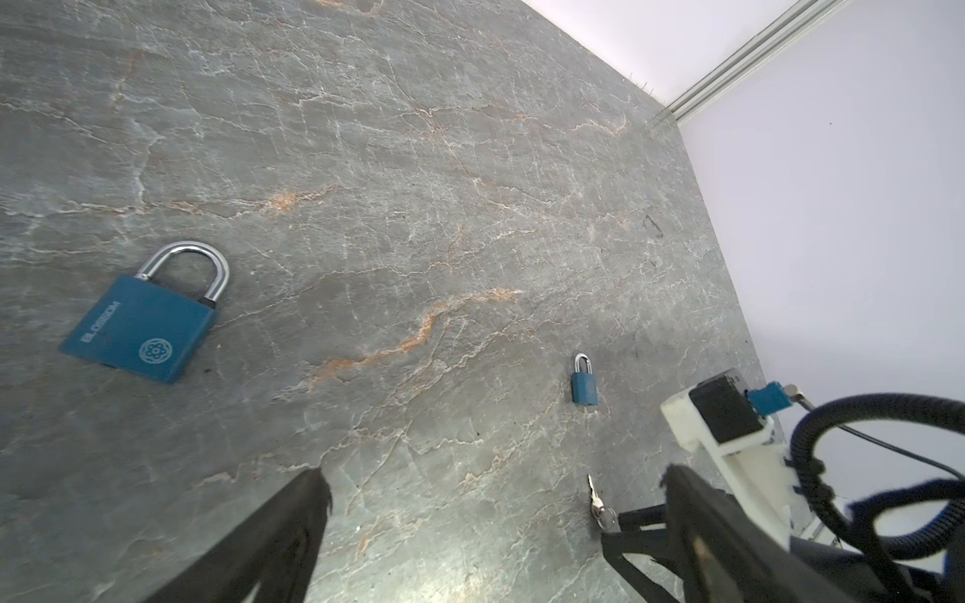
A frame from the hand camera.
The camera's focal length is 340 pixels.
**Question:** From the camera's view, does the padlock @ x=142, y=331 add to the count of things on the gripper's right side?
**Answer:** no

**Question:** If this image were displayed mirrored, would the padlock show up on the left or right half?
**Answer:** right

